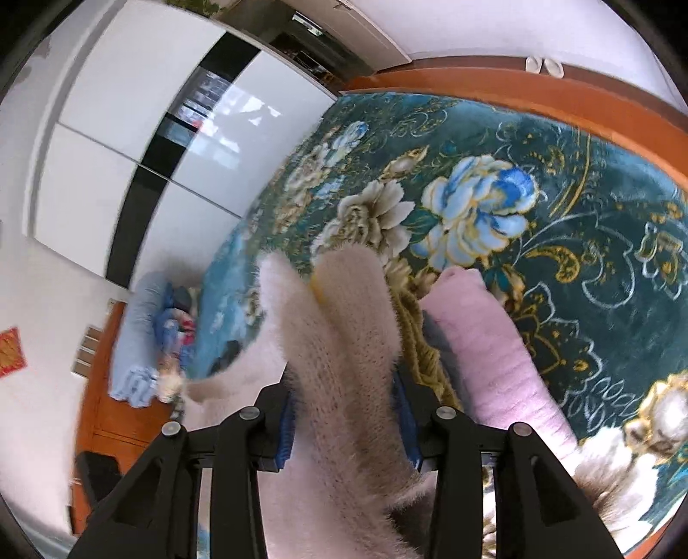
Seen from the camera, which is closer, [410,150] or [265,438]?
[265,438]

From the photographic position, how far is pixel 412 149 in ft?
1.605

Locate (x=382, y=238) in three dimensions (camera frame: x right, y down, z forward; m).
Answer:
(0.070, -0.098, 0.458)

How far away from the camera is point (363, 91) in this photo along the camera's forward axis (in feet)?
2.932

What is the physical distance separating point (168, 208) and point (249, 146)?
718mm

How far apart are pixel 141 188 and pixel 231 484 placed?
2030 mm

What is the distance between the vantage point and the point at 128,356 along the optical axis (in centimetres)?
95.2

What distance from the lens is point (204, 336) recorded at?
1.141 metres

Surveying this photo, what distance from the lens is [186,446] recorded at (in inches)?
2.44

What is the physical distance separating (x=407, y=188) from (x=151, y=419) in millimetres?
1710

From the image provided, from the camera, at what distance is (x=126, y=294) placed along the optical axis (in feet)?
5.583

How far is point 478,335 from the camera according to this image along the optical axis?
0.214 m

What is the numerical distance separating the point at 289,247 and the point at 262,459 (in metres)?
0.714

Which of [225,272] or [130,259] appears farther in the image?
[130,259]

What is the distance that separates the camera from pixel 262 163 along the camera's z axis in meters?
1.548

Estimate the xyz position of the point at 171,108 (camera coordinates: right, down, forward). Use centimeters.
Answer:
(-109.5, -117.8, 108.5)

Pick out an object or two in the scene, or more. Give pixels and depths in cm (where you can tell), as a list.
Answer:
- white wardrobe [129, 142]
- pink garment [486, 344]: 20.4 cm
- sweater [353, 336]

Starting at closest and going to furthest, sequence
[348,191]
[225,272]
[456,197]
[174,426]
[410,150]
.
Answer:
[174,426], [456,197], [410,150], [348,191], [225,272]
